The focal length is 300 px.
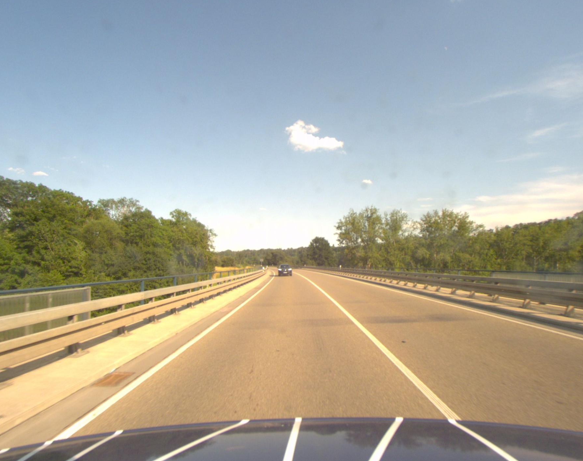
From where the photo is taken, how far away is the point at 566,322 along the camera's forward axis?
22.1 feet

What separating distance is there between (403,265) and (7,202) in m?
92.8

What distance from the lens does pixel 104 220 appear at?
74793 mm

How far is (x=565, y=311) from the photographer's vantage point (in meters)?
6.54

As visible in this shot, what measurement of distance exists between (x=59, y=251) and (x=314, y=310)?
60.7 meters

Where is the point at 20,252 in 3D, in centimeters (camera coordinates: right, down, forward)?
(-4299, 371, 4860)

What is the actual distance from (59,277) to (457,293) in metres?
52.9

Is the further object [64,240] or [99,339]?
[64,240]

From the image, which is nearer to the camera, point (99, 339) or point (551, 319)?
point (99, 339)

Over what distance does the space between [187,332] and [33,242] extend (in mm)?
54531

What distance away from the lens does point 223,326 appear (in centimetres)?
811

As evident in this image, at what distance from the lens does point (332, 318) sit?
8.75 metres

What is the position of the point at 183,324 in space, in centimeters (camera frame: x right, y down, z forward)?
(-294, 257, 793)

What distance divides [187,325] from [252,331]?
1908 millimetres

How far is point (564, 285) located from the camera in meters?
8.03

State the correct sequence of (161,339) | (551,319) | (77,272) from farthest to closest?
(77,272) → (551,319) → (161,339)

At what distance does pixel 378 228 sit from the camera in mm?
77023

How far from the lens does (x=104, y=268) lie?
51032 mm

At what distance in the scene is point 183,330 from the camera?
7.34 metres

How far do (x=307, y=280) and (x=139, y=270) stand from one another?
3642cm

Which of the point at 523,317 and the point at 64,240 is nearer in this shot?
the point at 523,317

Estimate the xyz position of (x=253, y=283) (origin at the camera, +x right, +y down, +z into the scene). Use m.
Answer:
(-3.02, 4.36, 23.80)

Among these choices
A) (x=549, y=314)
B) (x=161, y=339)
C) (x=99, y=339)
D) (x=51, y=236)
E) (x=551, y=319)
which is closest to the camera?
(x=99, y=339)
